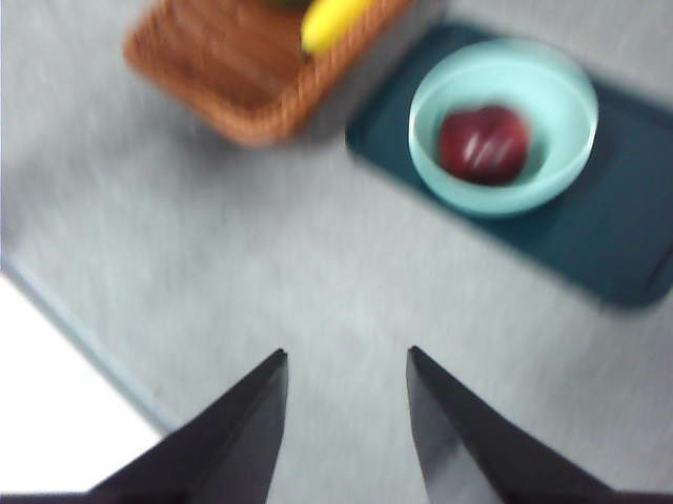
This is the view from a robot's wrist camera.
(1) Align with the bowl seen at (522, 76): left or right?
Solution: right
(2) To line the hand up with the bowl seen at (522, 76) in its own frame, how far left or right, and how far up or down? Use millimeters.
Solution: 125mm to the right, then 66mm up
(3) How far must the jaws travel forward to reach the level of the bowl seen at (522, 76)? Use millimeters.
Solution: 256mm
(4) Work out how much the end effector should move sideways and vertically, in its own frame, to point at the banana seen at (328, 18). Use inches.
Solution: 0.5in to the left, then 4.3in up
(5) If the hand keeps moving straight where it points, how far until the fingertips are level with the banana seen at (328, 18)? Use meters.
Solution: 0.323m
